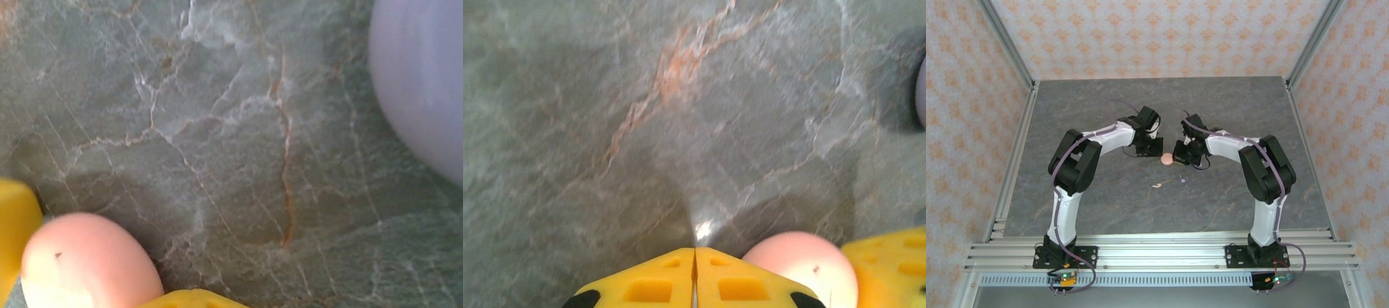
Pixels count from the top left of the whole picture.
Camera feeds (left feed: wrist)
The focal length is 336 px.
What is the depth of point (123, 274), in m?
0.083
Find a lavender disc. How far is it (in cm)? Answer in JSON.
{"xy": [424, 72], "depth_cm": 4.1}
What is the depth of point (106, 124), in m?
0.092
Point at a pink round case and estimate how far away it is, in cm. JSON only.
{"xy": [87, 272], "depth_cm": 8.2}
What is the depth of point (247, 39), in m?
0.068
